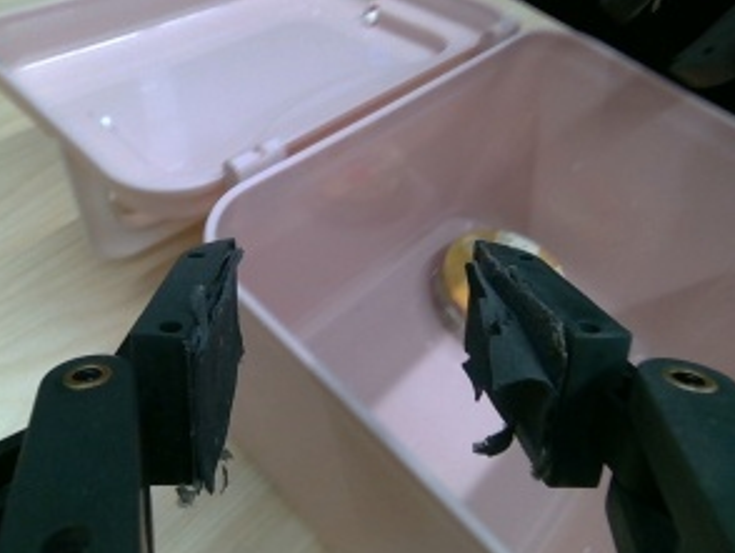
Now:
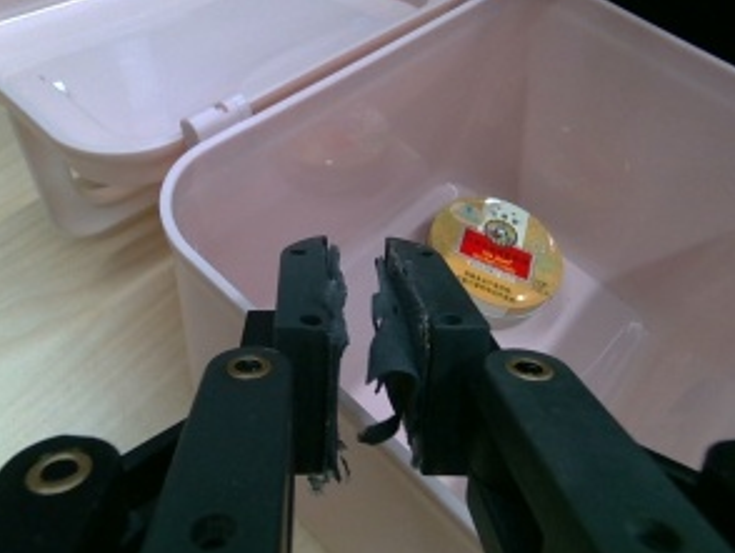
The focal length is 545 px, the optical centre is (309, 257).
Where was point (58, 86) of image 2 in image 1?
[105, 122]
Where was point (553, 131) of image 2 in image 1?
[563, 169]
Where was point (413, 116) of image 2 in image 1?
[431, 154]
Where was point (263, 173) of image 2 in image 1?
[293, 208]
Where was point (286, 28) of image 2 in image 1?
[313, 69]
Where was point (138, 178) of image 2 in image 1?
[178, 212]
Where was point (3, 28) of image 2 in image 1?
[53, 64]
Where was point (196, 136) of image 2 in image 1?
[236, 176]
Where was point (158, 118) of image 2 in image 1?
[196, 155]
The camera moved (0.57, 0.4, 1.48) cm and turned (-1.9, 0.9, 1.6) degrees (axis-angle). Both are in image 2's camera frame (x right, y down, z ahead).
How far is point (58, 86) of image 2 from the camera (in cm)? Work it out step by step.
In image 1: (105, 122)
Lens distortion: small
Corrected for the turn = (105, 122) rotated by (1.9, -0.9, -1.6) degrees = (89, 108)
Parallax in x = 89 − 58 = 31 px
Pixels from centre = 89 − 309 = -220 px
Depth = (focal length × move right − pixels from centre × move ahead) ÷ parallax = (545 × 0.57 − (-220) × 1.48) ÷ 31 = (310.65 − (-325.6)) ÷ 31 = 636.25 ÷ 31 = 20.5 cm
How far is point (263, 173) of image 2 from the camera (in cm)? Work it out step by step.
In image 1: (293, 208)
Lens distortion: small
Corrected for the turn = (293, 208) rotated by (1.9, -0.9, -1.6) degrees = (283, 190)
Parallax in x = 283 − 263 = 20 px
Pixels from centre = 283 − 309 = -26 px
Depth = (focal length × move right − pixels from centre × move ahead) ÷ parallax = (545 × 0.57 − (-26) × 1.48) ÷ 20 = (310.65 − (-38.48)) ÷ 20 = 349.13 ÷ 20 = 17.5 cm
